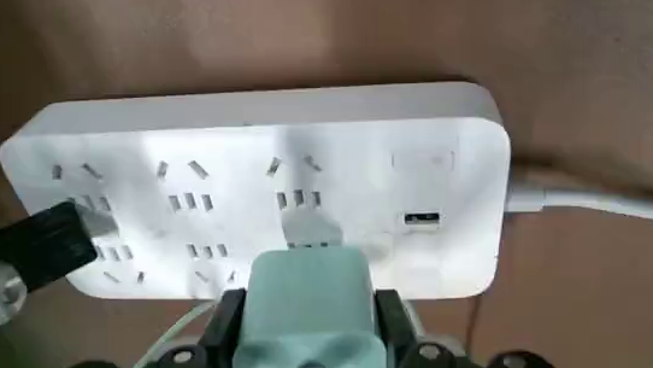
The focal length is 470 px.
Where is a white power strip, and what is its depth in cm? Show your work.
Pixel: (188, 186)
Edge pixels: (26, 208), (505, 187)
Size in pixels = sqrt((505 - 26)^2 + (208 - 187)^2) = 479 px
Real size ≈ 18.0 cm
Depth = focal length * real size / size in pixels = 470 * 18.0 / 479 = 17.7 cm
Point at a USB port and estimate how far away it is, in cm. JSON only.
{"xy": [429, 218], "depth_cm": 17.0}
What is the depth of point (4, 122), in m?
0.19
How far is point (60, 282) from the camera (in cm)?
24.4
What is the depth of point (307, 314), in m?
0.13
